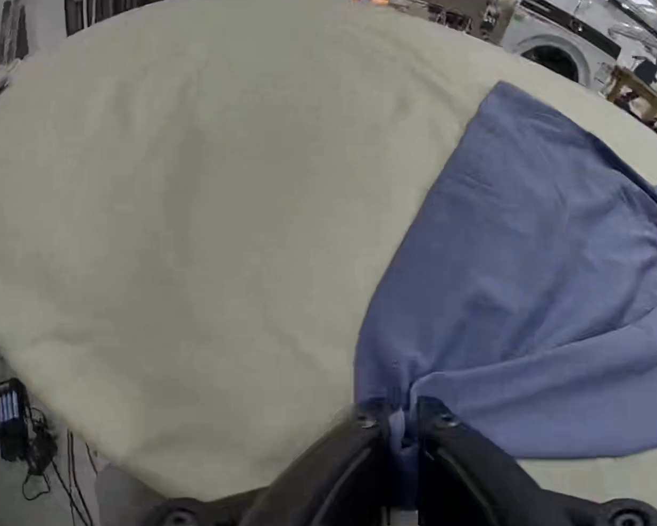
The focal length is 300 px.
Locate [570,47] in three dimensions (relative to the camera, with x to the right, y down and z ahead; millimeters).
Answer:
(1070, -1070, 871)

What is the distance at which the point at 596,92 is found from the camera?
0.959 metres

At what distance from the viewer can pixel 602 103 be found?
576mm

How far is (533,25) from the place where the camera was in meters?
0.893

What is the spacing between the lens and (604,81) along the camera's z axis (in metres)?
0.887

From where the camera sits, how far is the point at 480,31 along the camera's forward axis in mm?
1211

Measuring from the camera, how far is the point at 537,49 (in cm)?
98.3

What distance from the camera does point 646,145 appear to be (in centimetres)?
43.0

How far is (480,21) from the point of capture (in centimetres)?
115.9

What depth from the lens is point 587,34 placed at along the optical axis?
2.543 feet

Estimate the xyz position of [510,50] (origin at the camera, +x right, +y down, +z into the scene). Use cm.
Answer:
(81.4, -106.5, 105.0)
